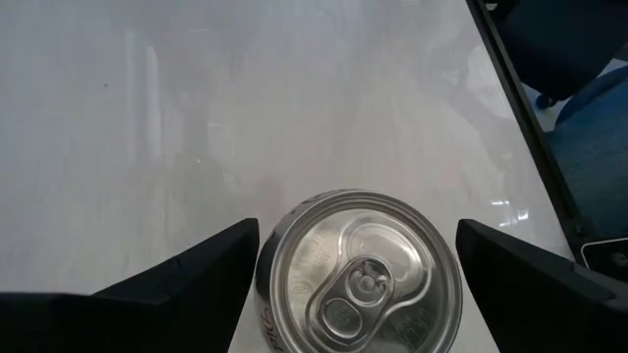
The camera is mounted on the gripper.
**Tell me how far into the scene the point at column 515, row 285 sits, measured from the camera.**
~75 mm

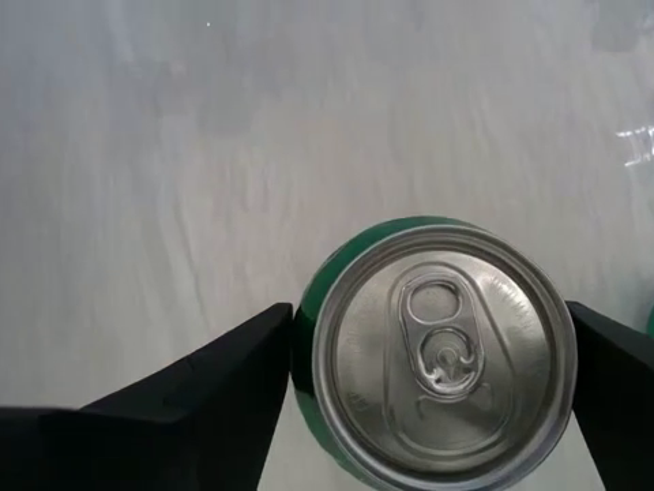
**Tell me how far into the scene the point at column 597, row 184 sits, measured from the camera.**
~203 mm

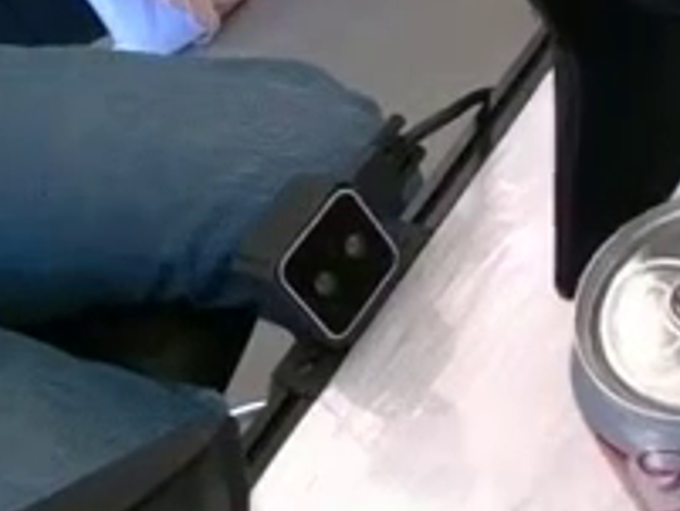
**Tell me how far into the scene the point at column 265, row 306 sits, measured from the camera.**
~393 mm

